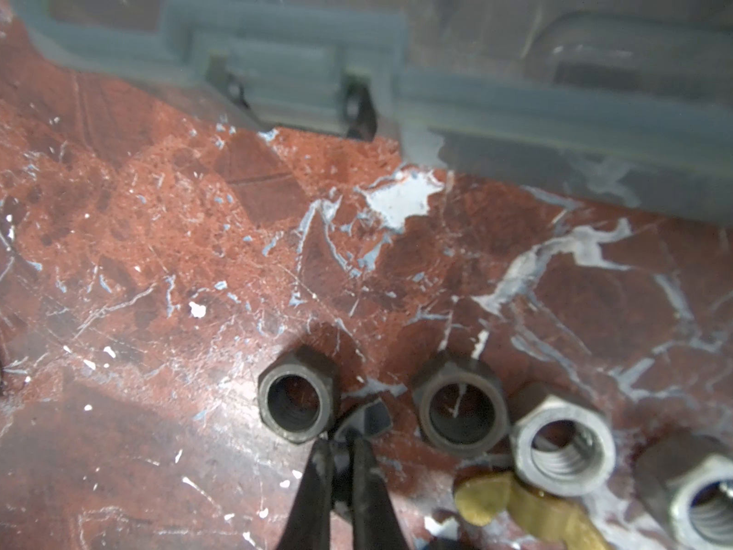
Between the brass wing nut at column 523, row 504 and the spot at pixel column 101, row 457, the nearer to the camera turns out to be the brass wing nut at column 523, row 504.
Going straight from the spot at pixel column 161, row 156 to the spot at pixel column 520, row 230 covers 118 mm.
The actual distance between the spot at pixel column 283, row 138 and the brass wing nut at column 523, row 504 is close to 121 mm.
Looking through the camera, the spot at pixel column 520, row 230 is about 93 mm away.
The spot at pixel column 448, row 379 and the spot at pixel column 101, row 457 are 139 mm apart.
From the spot at pixel column 391, row 162 to the spot at pixel column 538, row 503 it is 96 mm.
